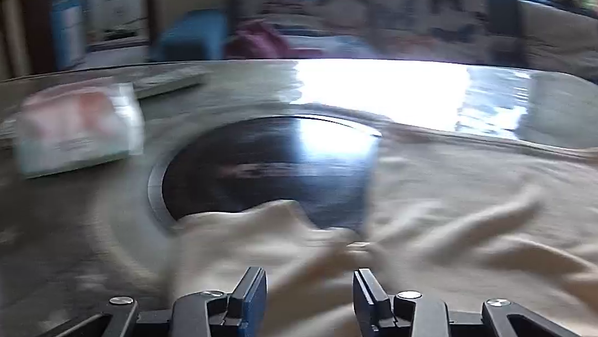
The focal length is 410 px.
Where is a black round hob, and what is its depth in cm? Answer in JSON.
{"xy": [263, 171], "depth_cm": 36.7}
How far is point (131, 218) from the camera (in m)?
0.30
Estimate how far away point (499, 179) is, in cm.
34.7
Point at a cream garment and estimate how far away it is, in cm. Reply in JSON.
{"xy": [501, 221], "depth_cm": 29.0}
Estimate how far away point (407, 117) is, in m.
0.47
